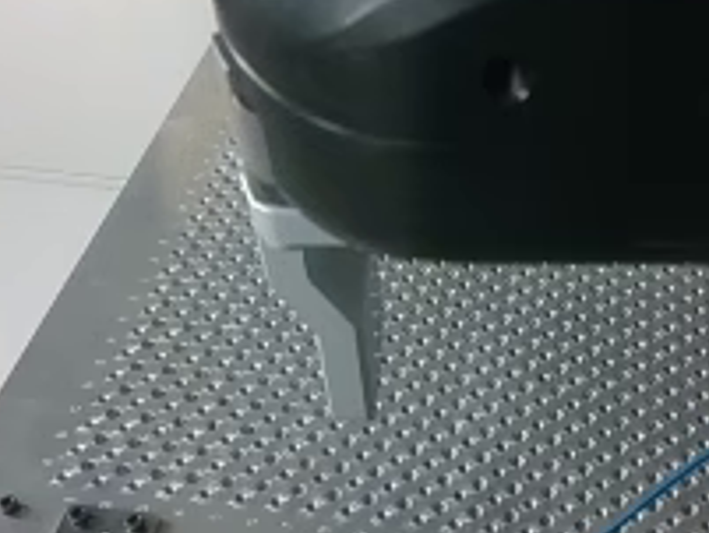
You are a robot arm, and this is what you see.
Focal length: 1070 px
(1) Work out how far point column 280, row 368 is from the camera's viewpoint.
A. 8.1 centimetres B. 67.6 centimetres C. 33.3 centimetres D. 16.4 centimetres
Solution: B
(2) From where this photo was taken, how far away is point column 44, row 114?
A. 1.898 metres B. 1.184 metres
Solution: A
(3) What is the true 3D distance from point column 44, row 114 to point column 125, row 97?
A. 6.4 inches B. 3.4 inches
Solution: A
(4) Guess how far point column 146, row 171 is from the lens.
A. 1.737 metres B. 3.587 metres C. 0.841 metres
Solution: C
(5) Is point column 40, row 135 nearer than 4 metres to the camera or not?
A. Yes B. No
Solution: A
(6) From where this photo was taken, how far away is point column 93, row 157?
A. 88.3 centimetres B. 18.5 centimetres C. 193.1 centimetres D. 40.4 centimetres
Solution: C
